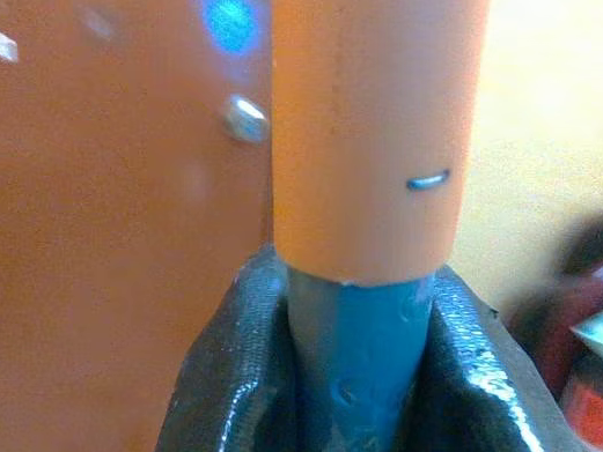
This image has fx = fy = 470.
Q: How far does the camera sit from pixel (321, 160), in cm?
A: 5.8
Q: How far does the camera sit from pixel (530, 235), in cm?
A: 87.1
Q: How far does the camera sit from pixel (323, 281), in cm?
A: 5.9
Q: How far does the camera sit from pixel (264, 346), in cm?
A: 6.4
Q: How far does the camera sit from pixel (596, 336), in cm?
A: 77.8
